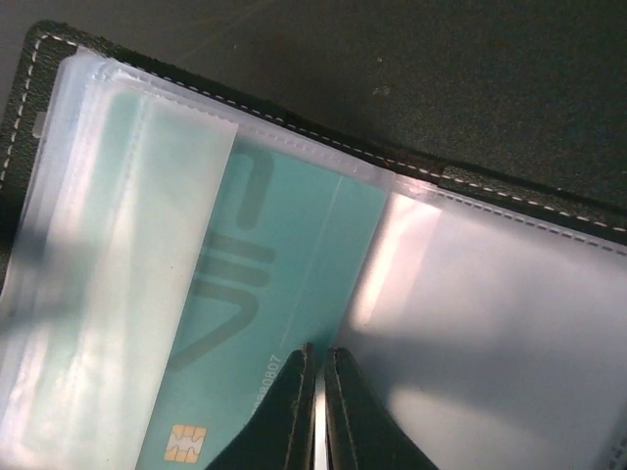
When the card holder at pixel (206, 234) is dragged toward the photo's centre, which side of it trails, right or left?
a) left
b) right
Answer: a)
Would the card holder at pixel (206, 234) have to move rightward in the picture to reach its centre?
a) no
b) yes
Answer: b)
